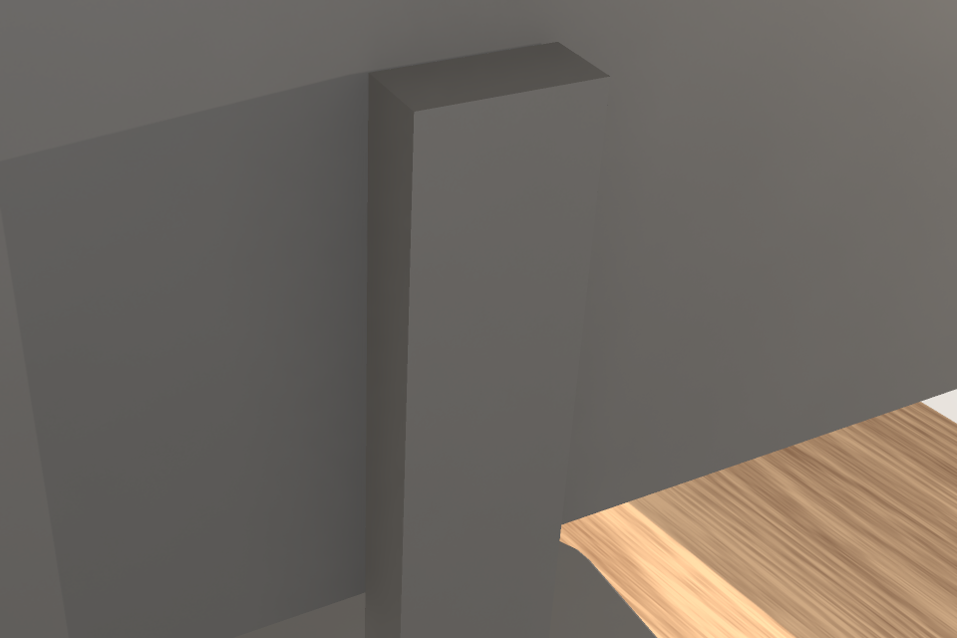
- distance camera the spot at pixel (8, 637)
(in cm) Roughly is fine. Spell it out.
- Thirty-seven centimetres.
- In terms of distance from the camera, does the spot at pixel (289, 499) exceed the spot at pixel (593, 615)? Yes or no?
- No.
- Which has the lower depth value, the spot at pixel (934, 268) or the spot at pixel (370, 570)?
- The spot at pixel (370, 570).
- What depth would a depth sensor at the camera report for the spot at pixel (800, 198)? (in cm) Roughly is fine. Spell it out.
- Forty-four centimetres.
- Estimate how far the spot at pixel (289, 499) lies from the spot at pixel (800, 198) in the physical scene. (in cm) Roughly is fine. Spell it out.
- Nineteen centimetres.
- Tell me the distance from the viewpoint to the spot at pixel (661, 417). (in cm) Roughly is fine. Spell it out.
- Forty-six centimetres.
